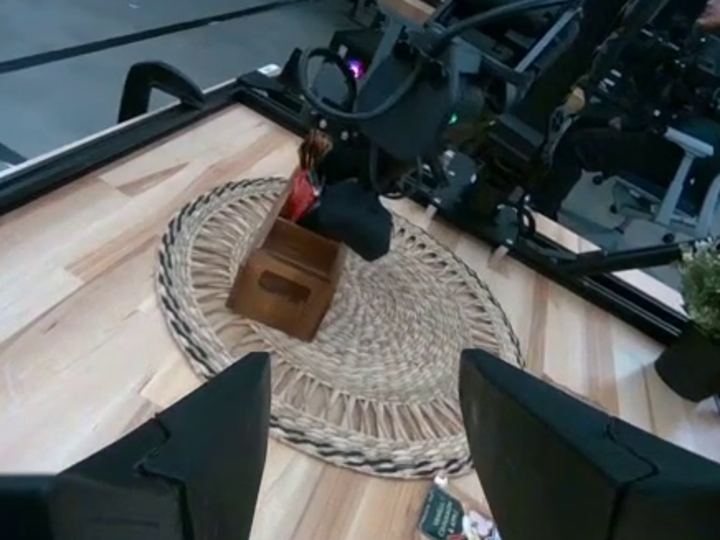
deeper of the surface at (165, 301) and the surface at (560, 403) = The surface at (165, 301).
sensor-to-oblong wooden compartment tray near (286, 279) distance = 17 inches.
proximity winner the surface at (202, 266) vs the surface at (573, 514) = The surface at (573, 514).
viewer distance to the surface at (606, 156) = 95 inches.
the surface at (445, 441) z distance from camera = 17 inches.
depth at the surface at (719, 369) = 24 inches.
